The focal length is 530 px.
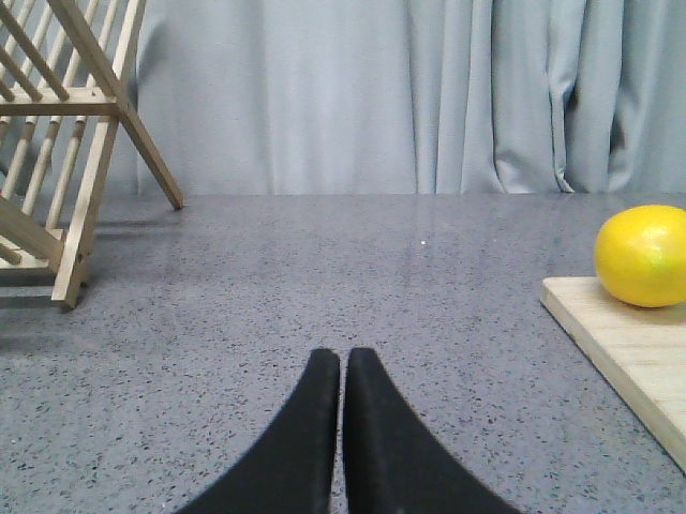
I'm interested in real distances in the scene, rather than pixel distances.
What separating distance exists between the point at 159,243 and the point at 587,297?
15.31 inches

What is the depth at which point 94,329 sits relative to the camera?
0.36m

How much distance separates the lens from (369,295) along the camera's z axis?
1.338ft

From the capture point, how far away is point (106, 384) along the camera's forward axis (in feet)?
0.98

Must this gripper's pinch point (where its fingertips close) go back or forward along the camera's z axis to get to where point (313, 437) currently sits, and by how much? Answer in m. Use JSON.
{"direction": "back", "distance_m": 0.038}

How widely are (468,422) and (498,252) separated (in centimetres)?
25.9

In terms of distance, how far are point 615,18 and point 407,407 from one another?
2.231ft

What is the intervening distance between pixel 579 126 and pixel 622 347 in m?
0.46

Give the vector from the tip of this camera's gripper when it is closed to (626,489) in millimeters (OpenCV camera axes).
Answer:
(119, 74, 107)

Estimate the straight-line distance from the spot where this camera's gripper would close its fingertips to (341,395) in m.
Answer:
0.06

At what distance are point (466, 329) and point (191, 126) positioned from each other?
1.540 feet

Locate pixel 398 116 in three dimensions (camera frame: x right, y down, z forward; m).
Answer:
(0.070, -0.153, 0.679)

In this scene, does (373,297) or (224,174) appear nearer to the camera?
(373,297)

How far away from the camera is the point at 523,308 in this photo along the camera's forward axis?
1.257 ft

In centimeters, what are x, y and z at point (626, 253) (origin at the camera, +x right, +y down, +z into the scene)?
(16.8, 1.1, 31.6)

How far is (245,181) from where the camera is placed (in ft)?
2.33

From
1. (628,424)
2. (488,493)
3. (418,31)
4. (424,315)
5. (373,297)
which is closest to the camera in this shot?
(488,493)

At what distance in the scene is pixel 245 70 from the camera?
2.165ft

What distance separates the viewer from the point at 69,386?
300 millimetres

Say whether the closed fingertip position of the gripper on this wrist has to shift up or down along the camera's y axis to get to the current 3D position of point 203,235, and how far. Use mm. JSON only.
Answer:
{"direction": "up", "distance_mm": 34}

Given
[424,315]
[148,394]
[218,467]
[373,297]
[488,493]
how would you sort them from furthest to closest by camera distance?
[373,297]
[424,315]
[148,394]
[218,467]
[488,493]

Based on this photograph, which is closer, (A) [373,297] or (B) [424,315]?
(B) [424,315]

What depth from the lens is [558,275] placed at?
0.44 m

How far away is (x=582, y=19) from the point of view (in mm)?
624

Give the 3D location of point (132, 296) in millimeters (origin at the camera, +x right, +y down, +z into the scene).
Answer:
(-163, 47, 411)

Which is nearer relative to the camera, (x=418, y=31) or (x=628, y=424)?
(x=628, y=424)

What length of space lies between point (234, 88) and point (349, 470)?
2.053 ft
